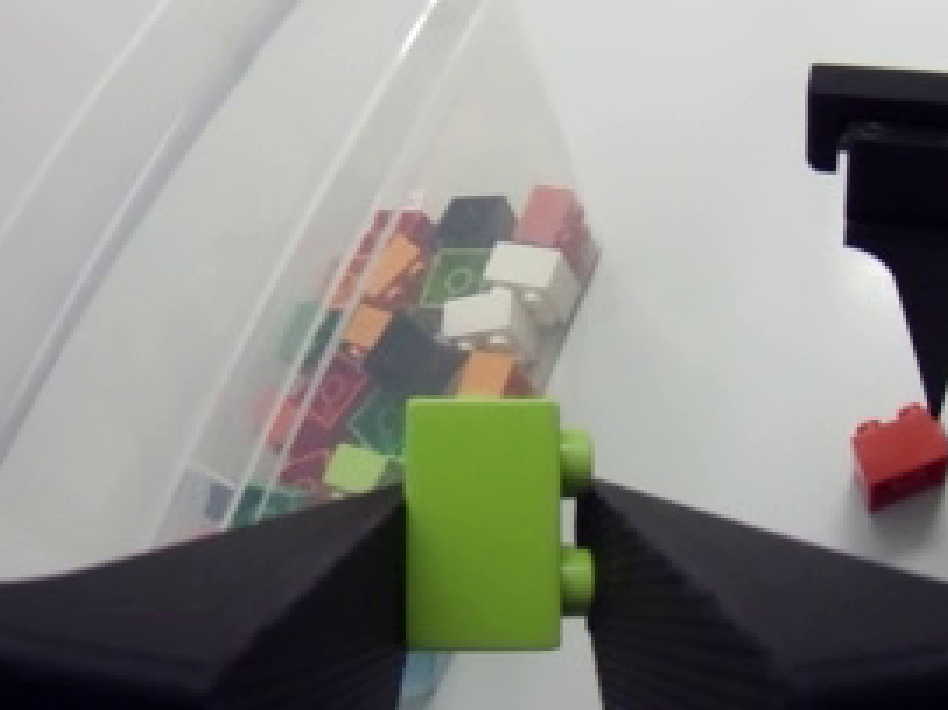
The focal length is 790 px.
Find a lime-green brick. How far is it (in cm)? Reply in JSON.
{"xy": [487, 522], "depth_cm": 9.2}
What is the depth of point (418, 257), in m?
0.227
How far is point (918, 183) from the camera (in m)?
0.161
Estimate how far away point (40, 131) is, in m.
0.515
